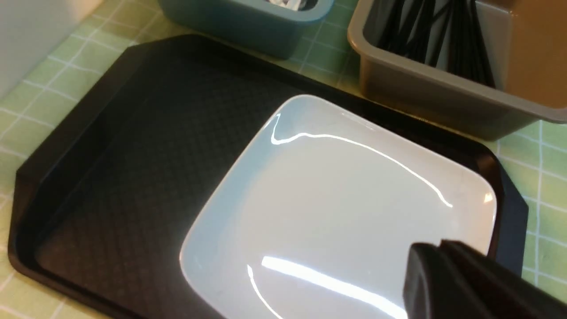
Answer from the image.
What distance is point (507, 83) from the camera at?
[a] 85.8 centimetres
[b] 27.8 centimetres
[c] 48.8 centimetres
c
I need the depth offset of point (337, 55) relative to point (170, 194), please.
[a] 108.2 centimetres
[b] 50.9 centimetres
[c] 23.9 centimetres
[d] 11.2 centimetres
d
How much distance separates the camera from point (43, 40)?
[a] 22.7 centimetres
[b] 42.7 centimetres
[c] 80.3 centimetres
b
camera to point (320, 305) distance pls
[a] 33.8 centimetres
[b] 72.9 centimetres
a
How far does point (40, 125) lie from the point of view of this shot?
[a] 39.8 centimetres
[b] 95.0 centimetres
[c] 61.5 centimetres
a
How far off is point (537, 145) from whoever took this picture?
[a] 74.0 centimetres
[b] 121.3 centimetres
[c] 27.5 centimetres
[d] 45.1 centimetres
d
